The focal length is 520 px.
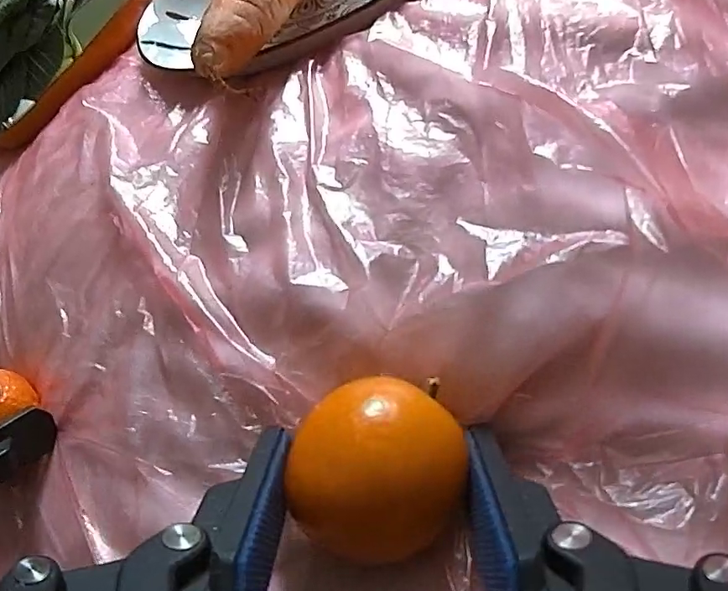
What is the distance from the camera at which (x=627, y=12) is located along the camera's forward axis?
0.449 feet

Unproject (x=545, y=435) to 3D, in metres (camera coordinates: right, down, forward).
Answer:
(0.039, 0.030, 0.104)

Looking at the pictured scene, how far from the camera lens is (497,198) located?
0.419 feet

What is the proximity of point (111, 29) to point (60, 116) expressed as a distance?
0.242ft

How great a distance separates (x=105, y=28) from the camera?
268mm

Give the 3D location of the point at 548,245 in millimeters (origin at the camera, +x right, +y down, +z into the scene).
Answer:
(44, -12, 118)

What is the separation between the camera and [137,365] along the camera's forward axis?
0.15m

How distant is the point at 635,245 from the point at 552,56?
7.0cm

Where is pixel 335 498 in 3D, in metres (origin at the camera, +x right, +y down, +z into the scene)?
(-0.006, 0.040, 0.096)

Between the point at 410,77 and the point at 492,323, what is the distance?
0.09 metres

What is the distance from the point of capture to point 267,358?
0.450 ft

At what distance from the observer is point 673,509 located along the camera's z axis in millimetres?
87

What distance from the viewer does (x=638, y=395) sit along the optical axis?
0.10 m

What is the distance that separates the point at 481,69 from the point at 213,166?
9.9 cm

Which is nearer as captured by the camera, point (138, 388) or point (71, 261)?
point (138, 388)

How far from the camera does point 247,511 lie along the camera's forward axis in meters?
0.09

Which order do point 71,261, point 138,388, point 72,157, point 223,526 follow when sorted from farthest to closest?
point 72,157 → point 71,261 → point 138,388 → point 223,526

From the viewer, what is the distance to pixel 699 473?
0.09m

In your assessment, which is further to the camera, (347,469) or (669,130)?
(669,130)

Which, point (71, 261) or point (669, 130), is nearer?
point (669, 130)

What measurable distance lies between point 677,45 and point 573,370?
109 millimetres

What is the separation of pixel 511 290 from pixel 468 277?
0.01 m

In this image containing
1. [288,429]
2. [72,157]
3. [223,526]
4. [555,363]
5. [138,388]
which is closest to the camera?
[223,526]
